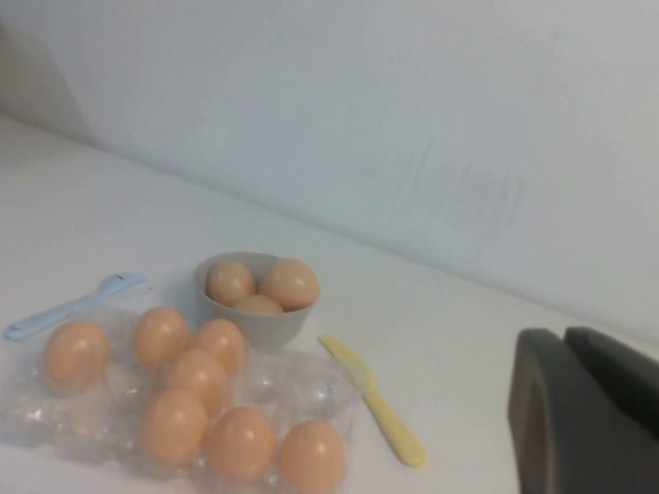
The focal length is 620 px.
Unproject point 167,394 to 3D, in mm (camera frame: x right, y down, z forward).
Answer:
(-102, 93, 413)

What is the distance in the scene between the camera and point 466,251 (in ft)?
2.58

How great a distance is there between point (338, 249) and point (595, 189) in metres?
0.31

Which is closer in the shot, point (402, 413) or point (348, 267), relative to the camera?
point (402, 413)

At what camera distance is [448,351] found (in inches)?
24.36

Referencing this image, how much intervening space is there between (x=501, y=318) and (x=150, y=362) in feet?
1.31

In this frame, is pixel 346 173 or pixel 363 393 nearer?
pixel 363 393

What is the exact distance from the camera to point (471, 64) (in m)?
0.70

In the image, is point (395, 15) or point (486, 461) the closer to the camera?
point (486, 461)

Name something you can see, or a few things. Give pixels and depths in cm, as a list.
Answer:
- blank white wall (412, 103): 74.6 cm

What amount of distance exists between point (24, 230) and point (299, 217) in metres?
0.35

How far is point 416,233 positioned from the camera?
80.7cm

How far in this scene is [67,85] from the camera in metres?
0.96

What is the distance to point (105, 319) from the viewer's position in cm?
54.9

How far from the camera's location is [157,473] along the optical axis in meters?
0.41

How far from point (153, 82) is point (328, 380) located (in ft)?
1.84

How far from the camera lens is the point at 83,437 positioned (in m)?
0.43

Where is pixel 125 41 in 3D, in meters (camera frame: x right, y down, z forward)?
(-0.277, -0.301, 0.887)
